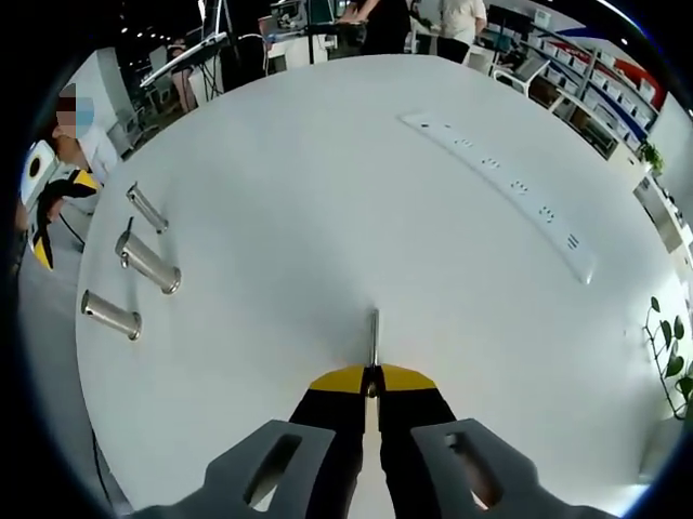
(1) Need depth of the held cotter pin at (374,335) from the camera. Tell me briefly.
Solution: The estimated depth of the held cotter pin at (374,335) from the camera is 13.2 centimeters.
(2) how far away is the surface at (499,297) from the camera in this shot
Tell me briefly.
Solution: The z-distance from the camera to the surface at (499,297) is 14.2 centimeters.
(3) Is the surface at (508,402) further back in the scene than the surface at (546,182)? Yes or no?
Solution: No
(4) distance camera the surface at (546,298)
Tell me briefly.
Solution: From the viewpoint of this photo, the surface at (546,298) is 14.0 centimeters away.
(5) what depth is the surface at (484,367) at
Tell me briefly.
Solution: Seen from the camera, the surface at (484,367) lies at a depth of 12.1 centimeters.
(6) In three-dimensional space, how far apart are the held cotter pin at (374,335) and the surface at (474,396)? Tell me briefly.
Solution: The distance from the held cotter pin at (374,335) to the surface at (474,396) is 7.7 centimeters.
